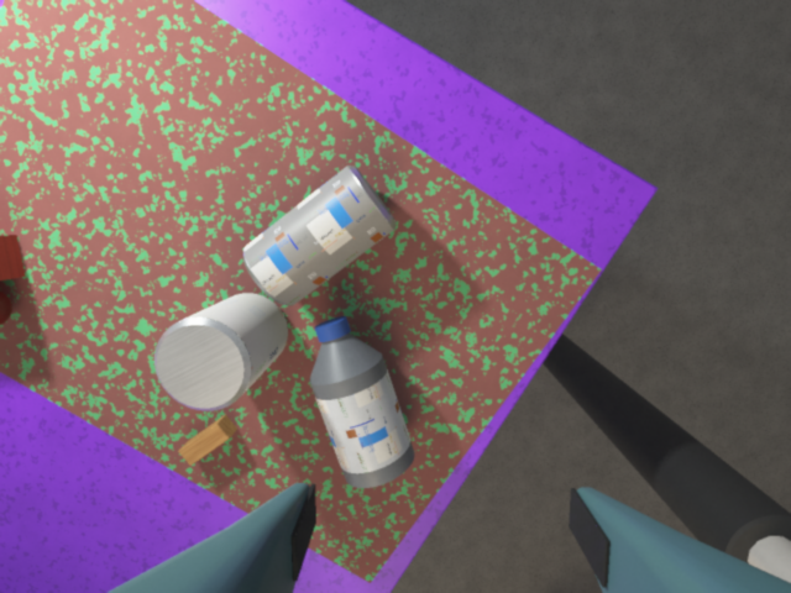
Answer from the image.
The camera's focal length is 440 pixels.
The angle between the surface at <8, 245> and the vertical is 0 degrees.
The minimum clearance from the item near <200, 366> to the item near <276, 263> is 0.02 m.
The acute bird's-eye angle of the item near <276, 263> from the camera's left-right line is 37 degrees.
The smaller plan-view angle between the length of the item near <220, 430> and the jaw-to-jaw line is 36 degrees.
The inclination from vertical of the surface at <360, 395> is 70 degrees.
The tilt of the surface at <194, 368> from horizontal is 0 degrees.
